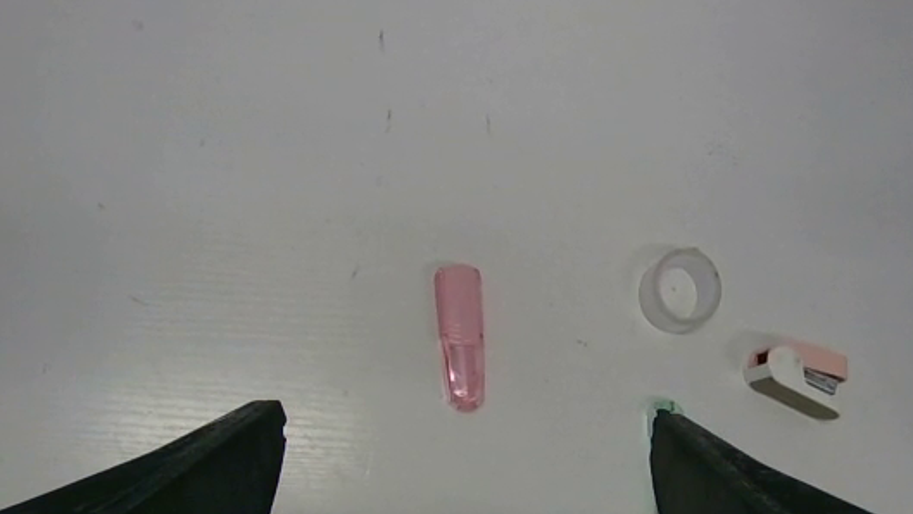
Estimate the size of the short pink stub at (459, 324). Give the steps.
Actual size ≈ 8.5 cm
Edges: (456, 264), (465, 411)
Size in pixels = √((465 − 456)² + (411 − 264)²) = 147 px
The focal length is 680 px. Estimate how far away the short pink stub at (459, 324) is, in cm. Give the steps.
Distance from the camera = focal length × actual size ÷ size in pixels = 680 × 8.5 ÷ 147 = 39.3 cm
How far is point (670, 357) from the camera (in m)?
0.432
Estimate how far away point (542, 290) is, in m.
0.419
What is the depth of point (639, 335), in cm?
43.0
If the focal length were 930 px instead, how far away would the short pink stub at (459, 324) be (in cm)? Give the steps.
Distance from the camera = focal length × actual size ÷ size in pixels = 930 × 8.5 ÷ 147 = 53.8 cm
